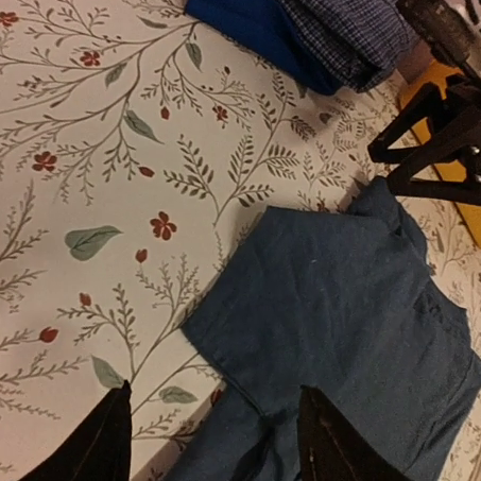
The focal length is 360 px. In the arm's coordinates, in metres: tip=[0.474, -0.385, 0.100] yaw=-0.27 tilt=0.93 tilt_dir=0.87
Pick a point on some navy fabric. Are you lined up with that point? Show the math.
Navy fabric: pixel (234, 7)
Going straight down, the gripper lands at: (123, 379)
Error right in the image: about 0.061 m
Error up in the image: about 0.295 m
Image right, in the arm's axes = (cos(yaw), sin(yaw)) = (cos(-0.27), sin(-0.27)) = (0.964, -0.267)
Image up, in the arm's axes = (-sin(yaw), cos(yaw)) = (0.267, 0.964)
Move = error right * image right + error up * image up = 0.061 * (0.964, -0.267) + 0.295 * (0.267, 0.964) = (0.138, 0.268) m
Target = tip + move = (0.474, -0.385) + (0.138, 0.268) = (0.612, -0.117) m
Distance to move = sqrt(0.138^2 + 0.268^2) = 0.301 m
Lined up (within 0.02 m)? 0.301 >= 0.02, so no
